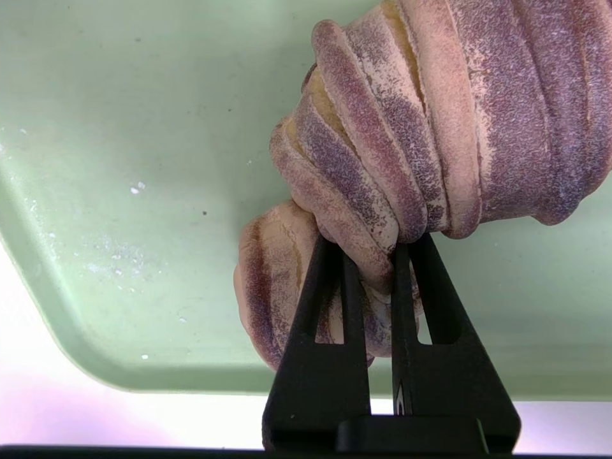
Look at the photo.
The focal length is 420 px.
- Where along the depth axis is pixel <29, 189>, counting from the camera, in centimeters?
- 18.2cm
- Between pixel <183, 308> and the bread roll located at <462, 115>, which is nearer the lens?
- the bread roll located at <462, 115>
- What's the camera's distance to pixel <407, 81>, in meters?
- 0.086m
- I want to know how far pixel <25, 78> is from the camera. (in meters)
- 0.160m
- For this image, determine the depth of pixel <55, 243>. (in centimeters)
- 19.2cm
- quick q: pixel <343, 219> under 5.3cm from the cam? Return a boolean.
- false
